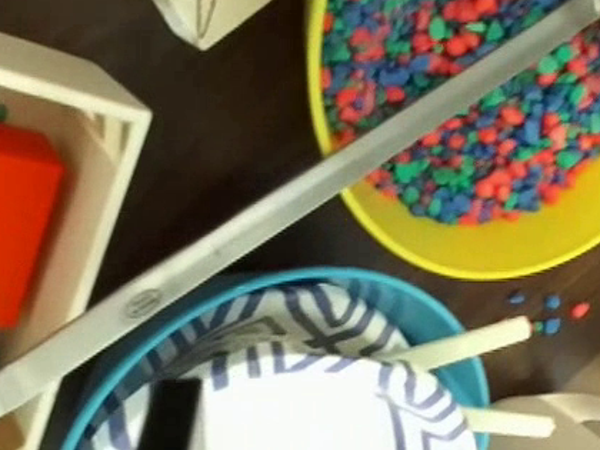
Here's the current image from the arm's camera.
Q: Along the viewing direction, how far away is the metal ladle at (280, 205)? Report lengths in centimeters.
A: ~32.0 cm.
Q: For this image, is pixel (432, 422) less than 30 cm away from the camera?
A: No.
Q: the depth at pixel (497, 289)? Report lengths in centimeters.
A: ~47.0 cm.
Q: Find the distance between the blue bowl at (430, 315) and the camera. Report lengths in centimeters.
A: ~37.7 cm.
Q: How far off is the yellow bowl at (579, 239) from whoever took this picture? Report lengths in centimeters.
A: ~39.4 cm.
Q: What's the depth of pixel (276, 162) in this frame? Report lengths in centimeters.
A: ~39.7 cm.
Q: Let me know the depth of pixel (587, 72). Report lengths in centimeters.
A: ~39.5 cm.
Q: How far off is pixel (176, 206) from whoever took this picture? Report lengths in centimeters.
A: ~38.6 cm.
